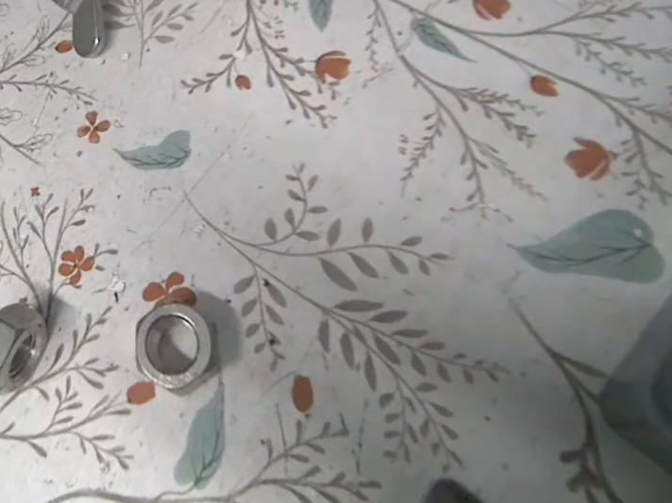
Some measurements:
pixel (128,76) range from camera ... 22.8 centimetres
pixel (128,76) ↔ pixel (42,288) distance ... 8.2 centimetres
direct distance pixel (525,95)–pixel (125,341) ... 14.6 centimetres
